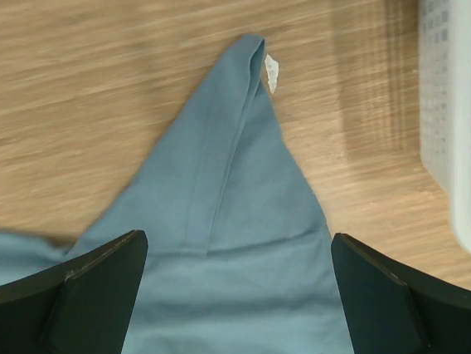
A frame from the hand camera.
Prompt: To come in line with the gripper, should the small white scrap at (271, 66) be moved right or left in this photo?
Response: left

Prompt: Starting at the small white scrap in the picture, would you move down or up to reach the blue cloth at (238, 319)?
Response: down

